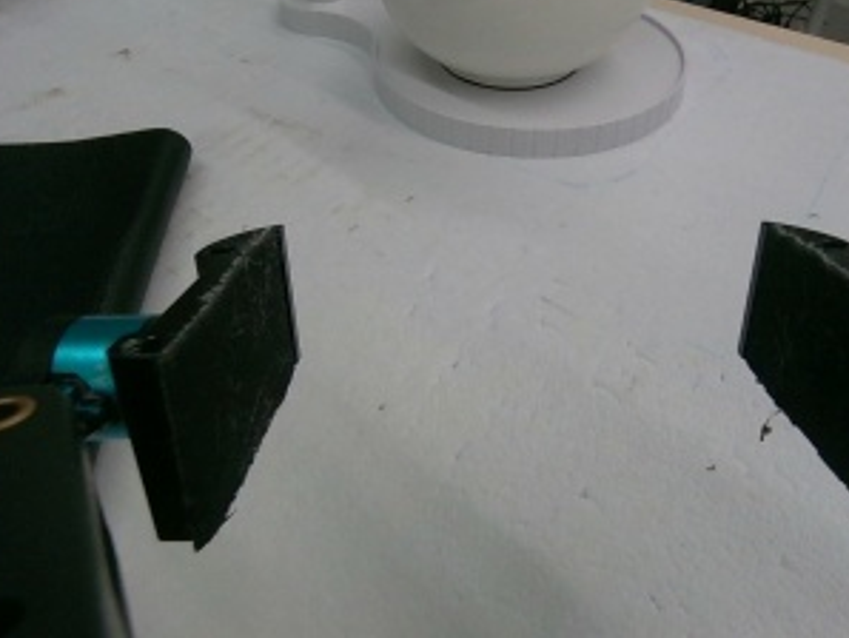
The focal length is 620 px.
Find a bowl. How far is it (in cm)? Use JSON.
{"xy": [514, 18], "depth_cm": 25.3}
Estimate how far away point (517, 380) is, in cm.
19.8
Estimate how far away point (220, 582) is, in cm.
15.6
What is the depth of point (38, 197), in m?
0.235
